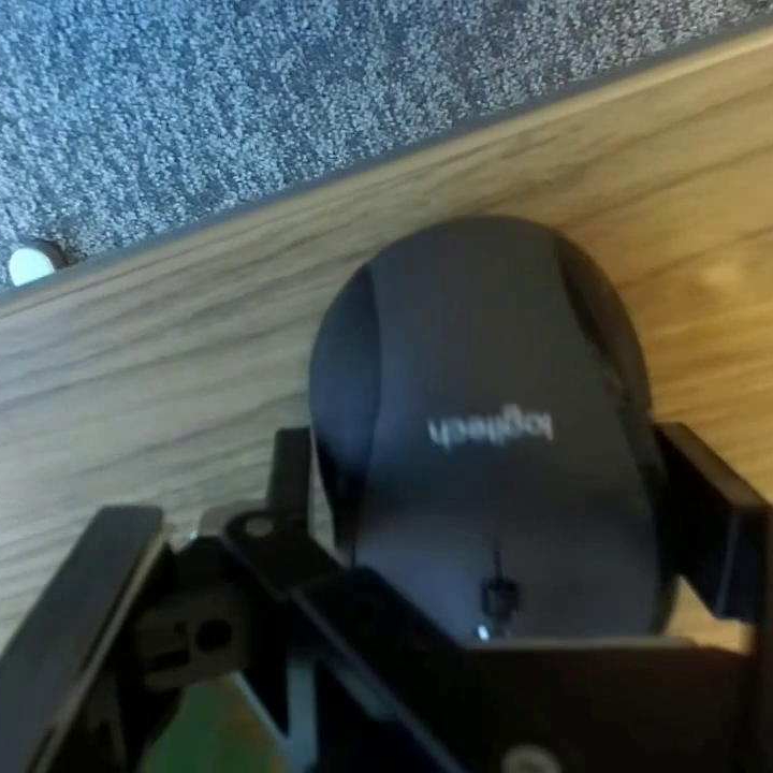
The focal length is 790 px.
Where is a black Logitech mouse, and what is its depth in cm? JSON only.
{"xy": [490, 457], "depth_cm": 13.2}
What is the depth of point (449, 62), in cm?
84.6
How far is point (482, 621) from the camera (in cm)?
13.3
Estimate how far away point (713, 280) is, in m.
0.161
